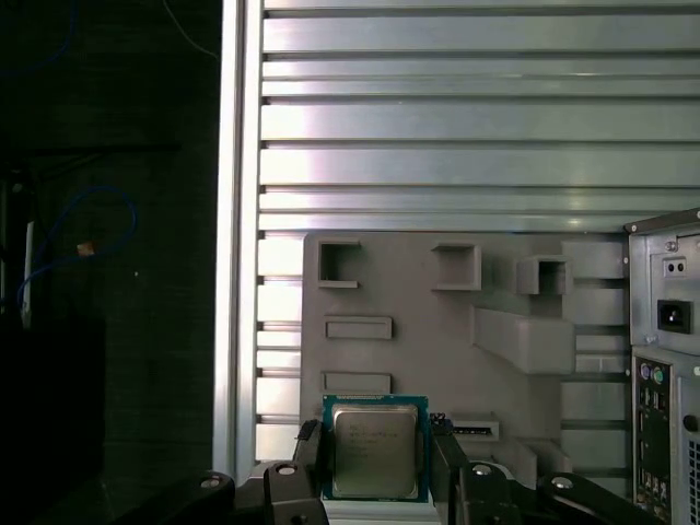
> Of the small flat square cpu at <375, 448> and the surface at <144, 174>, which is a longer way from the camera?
the surface at <144, 174>
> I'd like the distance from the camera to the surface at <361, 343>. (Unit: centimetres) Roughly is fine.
around 36 centimetres
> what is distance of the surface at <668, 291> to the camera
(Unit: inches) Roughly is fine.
around 13 inches
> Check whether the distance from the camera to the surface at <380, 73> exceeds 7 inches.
yes
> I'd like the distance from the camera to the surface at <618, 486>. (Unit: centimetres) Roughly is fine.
around 36 centimetres
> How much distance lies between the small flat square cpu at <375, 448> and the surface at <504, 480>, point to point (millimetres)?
around 51 millimetres
